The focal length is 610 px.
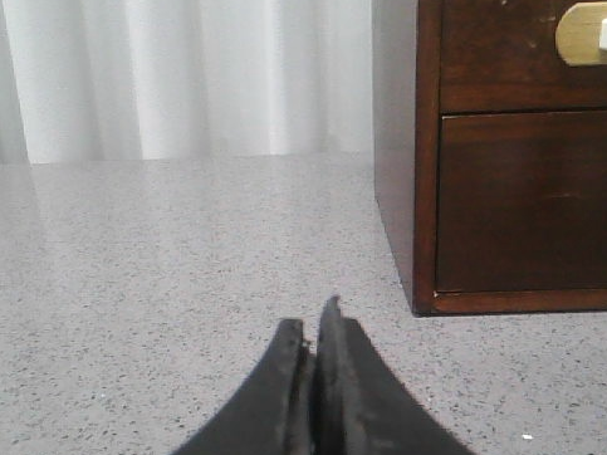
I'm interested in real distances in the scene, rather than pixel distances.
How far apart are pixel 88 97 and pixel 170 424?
568mm

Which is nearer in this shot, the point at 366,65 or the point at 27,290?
the point at 27,290

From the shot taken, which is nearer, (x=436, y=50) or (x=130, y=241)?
(x=436, y=50)

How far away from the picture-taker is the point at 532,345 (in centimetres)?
31.5

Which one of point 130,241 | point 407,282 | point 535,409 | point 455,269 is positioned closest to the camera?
point 535,409

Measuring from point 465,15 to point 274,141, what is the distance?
48.5 centimetres

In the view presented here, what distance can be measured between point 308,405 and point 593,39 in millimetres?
269

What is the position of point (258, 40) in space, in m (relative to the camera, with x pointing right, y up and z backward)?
(-0.053, 0.217, -0.720)

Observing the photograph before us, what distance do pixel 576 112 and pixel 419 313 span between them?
135mm

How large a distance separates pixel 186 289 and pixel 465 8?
0.237m

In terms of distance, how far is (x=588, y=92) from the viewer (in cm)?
30.4

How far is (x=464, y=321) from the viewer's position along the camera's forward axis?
0.342 metres

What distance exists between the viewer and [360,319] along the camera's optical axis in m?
0.350

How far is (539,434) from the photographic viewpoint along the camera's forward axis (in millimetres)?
252

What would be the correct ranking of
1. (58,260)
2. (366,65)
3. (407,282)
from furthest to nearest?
(366,65) > (58,260) > (407,282)

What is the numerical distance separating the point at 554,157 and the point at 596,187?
0.029 meters

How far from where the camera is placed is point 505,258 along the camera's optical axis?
33.4 centimetres

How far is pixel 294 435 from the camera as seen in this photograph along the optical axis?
0.254 feet

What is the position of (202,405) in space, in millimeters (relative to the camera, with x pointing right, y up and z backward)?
(-46, -81, -284)

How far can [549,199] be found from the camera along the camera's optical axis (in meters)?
0.322

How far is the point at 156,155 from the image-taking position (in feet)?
2.532

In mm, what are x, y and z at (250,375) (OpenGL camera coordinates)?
(-8, -22, -93)

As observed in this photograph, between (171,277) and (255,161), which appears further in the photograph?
(255,161)
